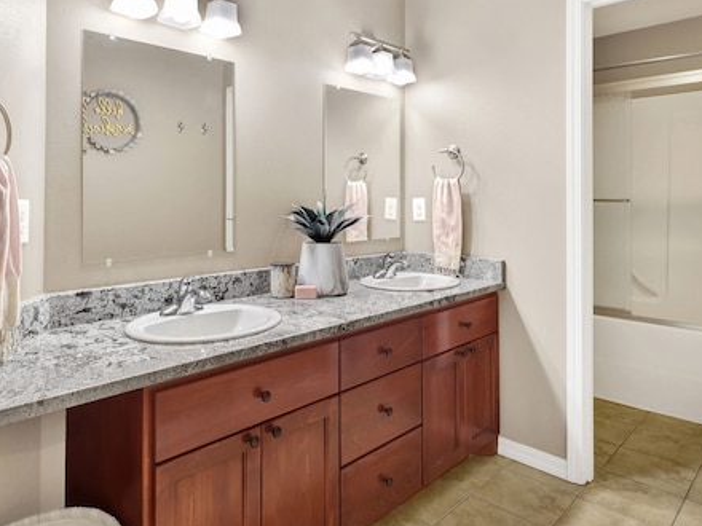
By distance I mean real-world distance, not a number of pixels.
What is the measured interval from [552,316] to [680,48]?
1.96 m

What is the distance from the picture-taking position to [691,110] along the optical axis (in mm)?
3253

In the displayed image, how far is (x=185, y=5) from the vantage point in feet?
5.50

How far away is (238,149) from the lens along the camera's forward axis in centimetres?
199

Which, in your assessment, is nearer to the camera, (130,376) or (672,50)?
(130,376)

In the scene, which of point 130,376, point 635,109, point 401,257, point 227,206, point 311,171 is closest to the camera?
point 130,376

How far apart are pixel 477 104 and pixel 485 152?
0.24 metres

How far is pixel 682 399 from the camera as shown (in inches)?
122

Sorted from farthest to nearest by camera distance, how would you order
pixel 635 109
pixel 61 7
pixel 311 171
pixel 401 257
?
pixel 635 109
pixel 401 257
pixel 311 171
pixel 61 7

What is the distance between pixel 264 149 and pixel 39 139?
902 millimetres

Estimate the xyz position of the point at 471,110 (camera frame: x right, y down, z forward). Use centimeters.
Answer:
(58, -75, 258)

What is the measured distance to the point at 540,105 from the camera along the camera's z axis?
2.37m

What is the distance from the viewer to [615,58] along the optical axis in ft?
11.1

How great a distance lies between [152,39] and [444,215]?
5.09 ft

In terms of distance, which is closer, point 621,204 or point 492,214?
point 492,214

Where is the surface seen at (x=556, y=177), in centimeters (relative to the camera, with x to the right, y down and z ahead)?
(88, -37, 234)

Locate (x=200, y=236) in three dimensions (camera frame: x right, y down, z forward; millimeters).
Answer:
(-580, -101, 1883)

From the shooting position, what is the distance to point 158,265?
1.75 metres

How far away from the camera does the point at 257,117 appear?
6.73 feet

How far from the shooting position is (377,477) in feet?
5.91

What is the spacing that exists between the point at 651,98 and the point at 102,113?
3.21m

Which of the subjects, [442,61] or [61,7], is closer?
[61,7]

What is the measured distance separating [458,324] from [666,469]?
122cm
